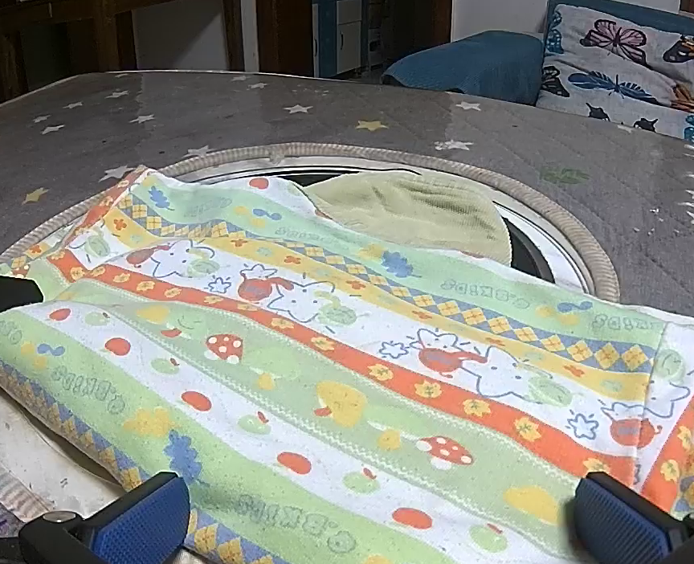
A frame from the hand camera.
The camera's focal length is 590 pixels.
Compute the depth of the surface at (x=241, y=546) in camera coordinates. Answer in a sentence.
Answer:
Relative to the camera, the surface at (x=241, y=546) sits at a depth of 5 inches.
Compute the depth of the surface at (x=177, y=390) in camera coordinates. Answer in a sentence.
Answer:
Relative to the camera, the surface at (x=177, y=390) sits at a depth of 7 inches.
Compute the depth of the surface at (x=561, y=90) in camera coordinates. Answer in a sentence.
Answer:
Relative to the camera, the surface at (x=561, y=90) sits at a depth of 61 inches.
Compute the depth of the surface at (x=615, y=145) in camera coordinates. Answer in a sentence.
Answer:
Relative to the camera, the surface at (x=615, y=145) sits at a depth of 17 inches.
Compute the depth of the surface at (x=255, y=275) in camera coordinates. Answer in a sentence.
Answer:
Relative to the camera, the surface at (x=255, y=275) sits at a depth of 9 inches.
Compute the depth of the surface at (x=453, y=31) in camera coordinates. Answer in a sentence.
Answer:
Relative to the camera, the surface at (x=453, y=31) sits at a depth of 78 inches.
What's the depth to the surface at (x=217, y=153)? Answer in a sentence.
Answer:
From the viewpoint of this photo, the surface at (x=217, y=153) is 16 inches away.
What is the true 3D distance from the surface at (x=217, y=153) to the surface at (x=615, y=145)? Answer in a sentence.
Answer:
The direct distance between the surface at (x=217, y=153) and the surface at (x=615, y=145) works out to 12 inches.
